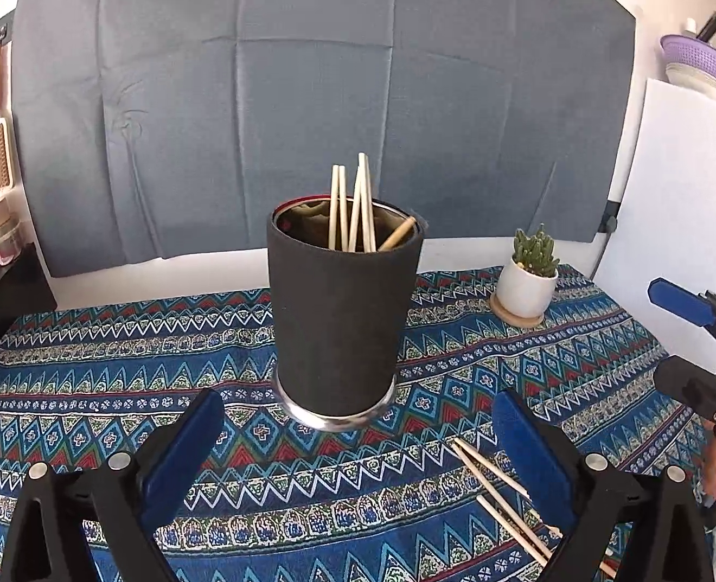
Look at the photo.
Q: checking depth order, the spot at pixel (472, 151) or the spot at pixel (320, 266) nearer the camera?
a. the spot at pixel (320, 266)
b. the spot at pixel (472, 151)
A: a.
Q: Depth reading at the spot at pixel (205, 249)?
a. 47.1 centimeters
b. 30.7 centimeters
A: a.
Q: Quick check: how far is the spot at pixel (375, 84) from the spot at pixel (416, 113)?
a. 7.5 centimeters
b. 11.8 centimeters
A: a.
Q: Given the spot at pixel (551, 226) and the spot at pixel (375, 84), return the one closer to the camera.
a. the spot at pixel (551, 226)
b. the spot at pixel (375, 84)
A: b.
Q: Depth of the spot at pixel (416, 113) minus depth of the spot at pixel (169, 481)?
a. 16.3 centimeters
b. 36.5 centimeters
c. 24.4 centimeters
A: b.
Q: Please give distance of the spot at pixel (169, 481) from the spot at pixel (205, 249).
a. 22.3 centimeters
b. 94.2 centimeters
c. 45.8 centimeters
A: c.
